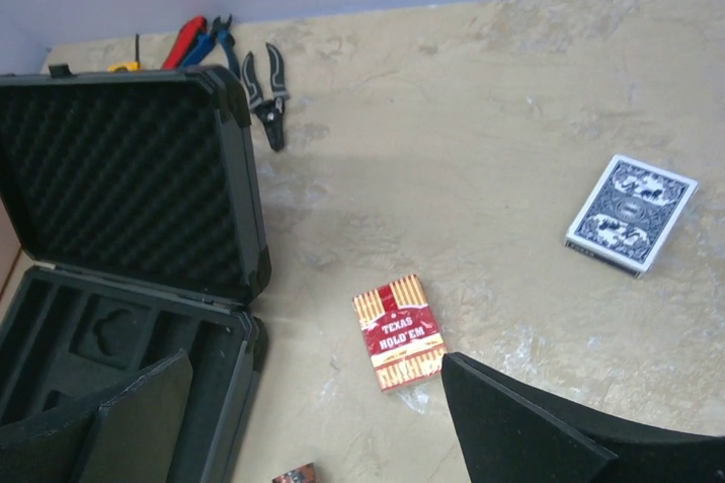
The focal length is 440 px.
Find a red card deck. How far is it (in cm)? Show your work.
Location: (402, 338)
Edge pixels: (384, 286), (417, 381)
Size in pixels = √((417 - 384)² + (381 - 286)²) = 101 px
Actual size ≈ 9.0 cm
Depth = focal length · actual size / size in pixels = 440 · 9.0 / 101 = 39.2 cm
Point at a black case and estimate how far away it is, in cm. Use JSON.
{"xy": [116, 151], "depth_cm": 42.3}
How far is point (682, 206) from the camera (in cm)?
35.5
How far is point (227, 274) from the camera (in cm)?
43.4
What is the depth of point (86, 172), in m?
0.456
